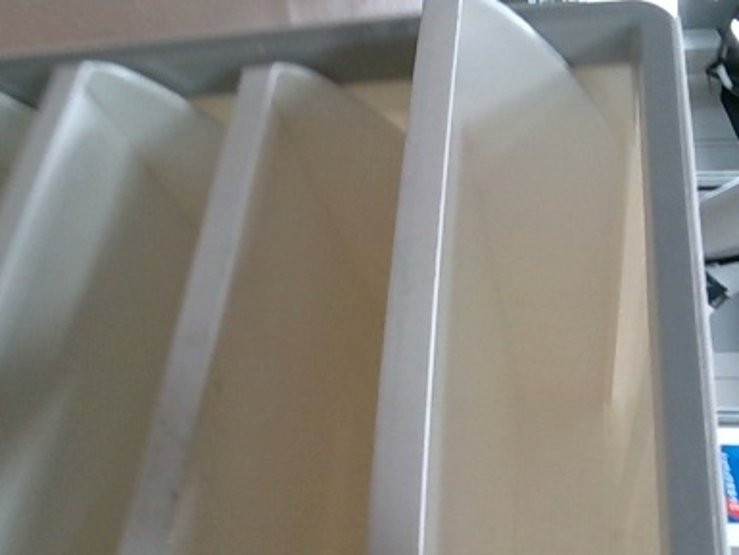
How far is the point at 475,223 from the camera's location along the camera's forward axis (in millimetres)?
261

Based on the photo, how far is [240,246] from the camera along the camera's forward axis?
22.8 centimetres

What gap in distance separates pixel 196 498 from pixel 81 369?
3.46 inches

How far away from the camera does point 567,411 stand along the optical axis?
0.395 m

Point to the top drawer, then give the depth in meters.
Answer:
(538, 340), 0.342 meters

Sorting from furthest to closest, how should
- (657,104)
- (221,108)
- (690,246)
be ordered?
(221,108) → (657,104) → (690,246)

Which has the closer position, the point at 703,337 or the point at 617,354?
the point at 703,337

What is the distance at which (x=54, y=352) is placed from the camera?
0.825 ft

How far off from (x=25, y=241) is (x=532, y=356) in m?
0.221

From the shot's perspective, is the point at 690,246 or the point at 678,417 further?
the point at 690,246

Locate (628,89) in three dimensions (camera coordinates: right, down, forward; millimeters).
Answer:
(85, -62, 242)

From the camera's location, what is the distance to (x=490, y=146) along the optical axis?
9.90 inches

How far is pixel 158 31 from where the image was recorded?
1.604ft

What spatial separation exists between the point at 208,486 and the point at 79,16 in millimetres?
308

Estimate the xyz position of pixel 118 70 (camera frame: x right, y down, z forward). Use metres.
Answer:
(-0.088, -0.072, 0.275)

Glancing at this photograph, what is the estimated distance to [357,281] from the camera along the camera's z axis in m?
0.294

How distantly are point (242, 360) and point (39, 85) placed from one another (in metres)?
0.146

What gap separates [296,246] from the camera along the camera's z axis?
0.259 metres
